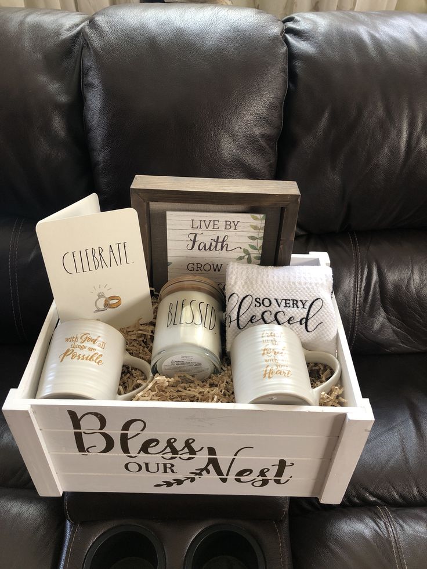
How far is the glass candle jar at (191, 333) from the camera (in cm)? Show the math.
Endpoints: (195, 275), (196, 378)
Real size: about 16.4 cm
Size in pixels = sqrt((196 - 195)^2 + (378 - 275)^2) = 103 px
Focal length: about 460 px
Distance from the camera = focal length * real size / size in pixels = 460 * 16.4 / 103 = 73.2 cm
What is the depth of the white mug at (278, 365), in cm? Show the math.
Endpoints: (231, 365), (340, 365)
Real size: about 15.6 cm
Size in pixels = 340 - 231 = 109 px
Distance from the camera = focal length * real size / size in pixels = 460 * 15.6 / 109 = 65.8 cm
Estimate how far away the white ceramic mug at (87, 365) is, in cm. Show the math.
Endpoints: (40, 376), (152, 376)
Real size: about 16.4 cm
Size in pixels = 152 - 40 = 112 px
Distance from the camera = focal length * real size / size in pixels = 460 * 16.4 / 112 = 67.4 cm
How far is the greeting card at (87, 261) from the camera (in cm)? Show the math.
Endpoints: (88, 196), (122, 328)
Real size: about 22.0 cm
Size in pixels = sqrt((122 - 88)^2 + (328 - 196)^2) = 136 px
Distance from the camera = focal length * real size / size in pixels = 460 * 22.0 / 136 = 74.4 cm
